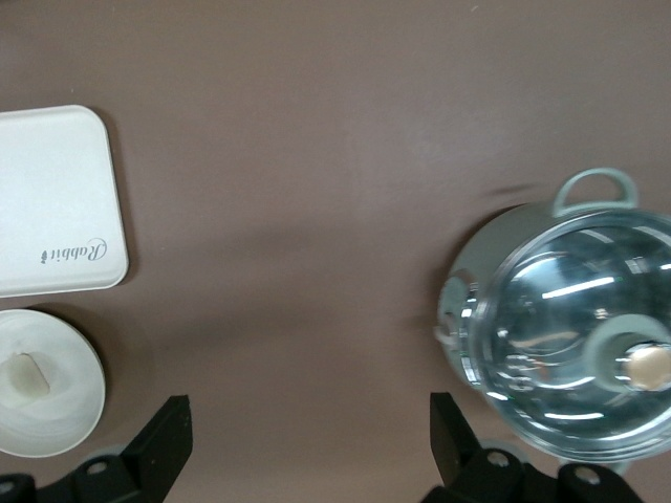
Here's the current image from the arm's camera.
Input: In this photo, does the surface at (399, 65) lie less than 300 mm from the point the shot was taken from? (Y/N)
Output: N.
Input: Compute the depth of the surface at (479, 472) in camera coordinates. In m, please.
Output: I'd say 0.099 m.
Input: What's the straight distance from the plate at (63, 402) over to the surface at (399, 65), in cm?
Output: ~60.0 cm
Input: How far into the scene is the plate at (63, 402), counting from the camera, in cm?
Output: 52.8 cm or so.
